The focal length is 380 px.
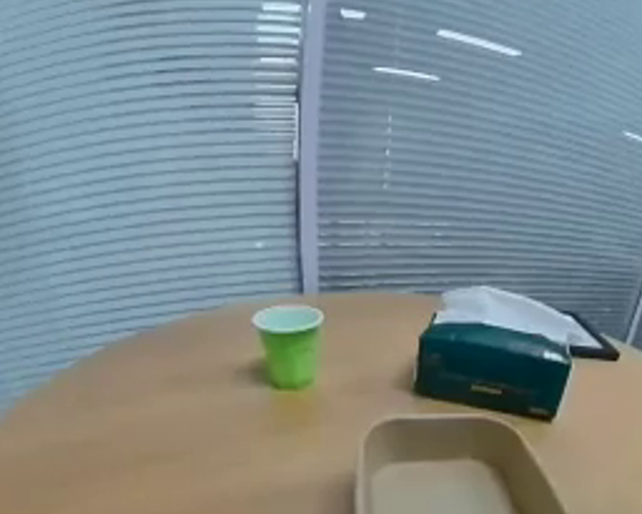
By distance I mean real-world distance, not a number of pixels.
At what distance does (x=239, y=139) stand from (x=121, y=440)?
1.899 ft

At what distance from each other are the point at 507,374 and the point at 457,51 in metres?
0.728

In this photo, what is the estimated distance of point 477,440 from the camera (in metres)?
0.234

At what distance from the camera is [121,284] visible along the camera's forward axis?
78.2 cm

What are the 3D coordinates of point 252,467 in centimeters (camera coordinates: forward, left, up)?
(28.8, 6.6, -16.7)

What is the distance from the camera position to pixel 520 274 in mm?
924

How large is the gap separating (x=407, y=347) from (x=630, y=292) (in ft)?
3.315

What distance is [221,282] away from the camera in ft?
2.666

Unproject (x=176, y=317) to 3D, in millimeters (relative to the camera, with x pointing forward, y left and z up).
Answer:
(810, 302, -111)

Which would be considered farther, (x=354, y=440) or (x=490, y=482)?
(x=354, y=440)

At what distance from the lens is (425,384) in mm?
373

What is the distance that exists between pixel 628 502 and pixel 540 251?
825mm

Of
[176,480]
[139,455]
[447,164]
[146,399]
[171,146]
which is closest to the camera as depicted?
[176,480]

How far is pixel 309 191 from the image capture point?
0.797 meters

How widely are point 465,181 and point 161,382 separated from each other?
72.8cm

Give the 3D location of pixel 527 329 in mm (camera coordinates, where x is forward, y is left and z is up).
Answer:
(352, -212, -65)

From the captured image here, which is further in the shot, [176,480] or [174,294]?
[174,294]

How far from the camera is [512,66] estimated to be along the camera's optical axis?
807 mm

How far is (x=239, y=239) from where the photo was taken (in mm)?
805

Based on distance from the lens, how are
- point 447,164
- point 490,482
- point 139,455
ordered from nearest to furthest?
point 490,482 → point 139,455 → point 447,164

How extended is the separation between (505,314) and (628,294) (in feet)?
3.321

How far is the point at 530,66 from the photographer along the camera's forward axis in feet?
2.661
